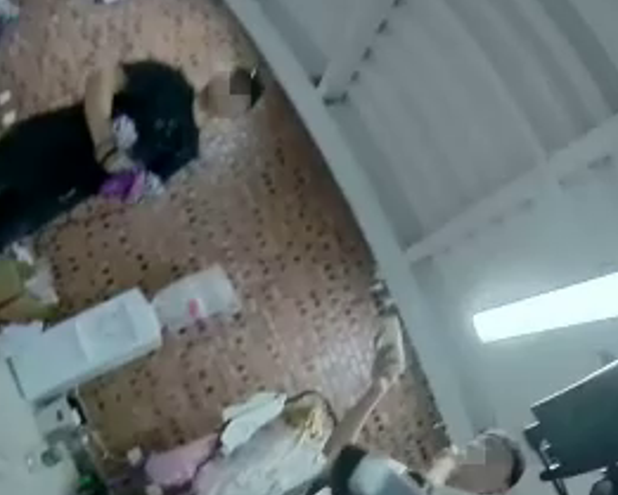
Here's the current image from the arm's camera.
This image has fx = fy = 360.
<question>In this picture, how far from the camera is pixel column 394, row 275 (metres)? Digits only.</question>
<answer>2.75</answer>
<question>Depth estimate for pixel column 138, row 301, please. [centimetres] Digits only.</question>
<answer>186</answer>
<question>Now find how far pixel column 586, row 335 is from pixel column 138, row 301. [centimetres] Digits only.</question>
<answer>256</answer>
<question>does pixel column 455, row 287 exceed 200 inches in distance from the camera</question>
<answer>no</answer>
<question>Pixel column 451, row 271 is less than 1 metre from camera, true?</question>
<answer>no</answer>
